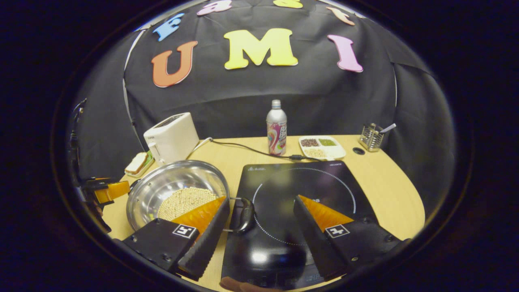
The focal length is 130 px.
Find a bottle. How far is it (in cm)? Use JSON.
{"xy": [276, 129], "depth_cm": 39.6}
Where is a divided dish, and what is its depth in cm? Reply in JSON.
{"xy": [322, 147], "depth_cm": 44.9}
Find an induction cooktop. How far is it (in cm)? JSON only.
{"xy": [281, 211], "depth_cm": 20.6}
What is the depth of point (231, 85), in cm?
56.6
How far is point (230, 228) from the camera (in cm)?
17.7
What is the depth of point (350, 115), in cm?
59.6
